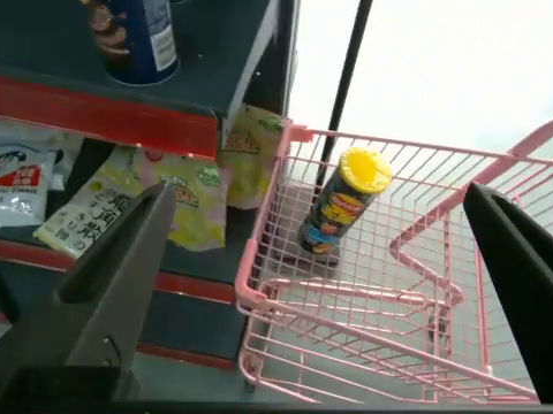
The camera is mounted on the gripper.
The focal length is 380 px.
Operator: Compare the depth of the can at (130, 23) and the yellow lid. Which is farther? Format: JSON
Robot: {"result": "yellow lid"}
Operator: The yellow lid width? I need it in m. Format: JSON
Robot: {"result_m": 0.069}
